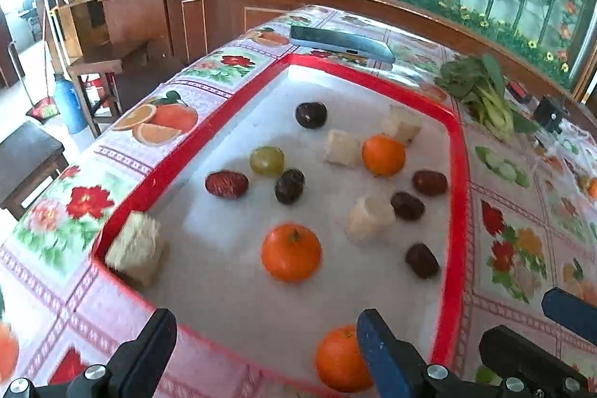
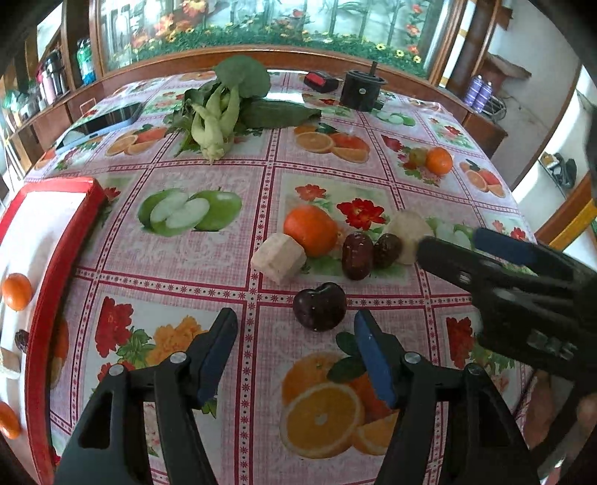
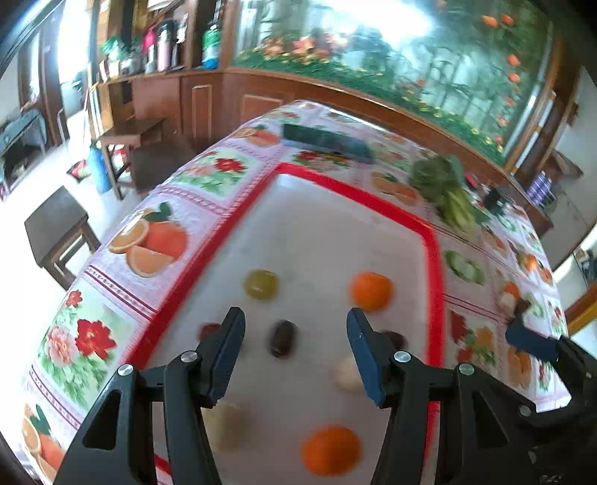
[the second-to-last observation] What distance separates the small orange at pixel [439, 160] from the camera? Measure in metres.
0.219

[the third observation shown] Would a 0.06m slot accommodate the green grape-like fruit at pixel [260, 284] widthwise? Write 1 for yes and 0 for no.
1

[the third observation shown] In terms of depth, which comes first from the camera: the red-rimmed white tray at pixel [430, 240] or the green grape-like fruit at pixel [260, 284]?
green grape-like fruit

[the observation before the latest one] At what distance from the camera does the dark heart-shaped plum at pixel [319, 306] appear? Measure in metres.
0.114

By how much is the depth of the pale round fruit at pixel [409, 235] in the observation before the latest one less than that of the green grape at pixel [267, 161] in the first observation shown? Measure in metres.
0.066

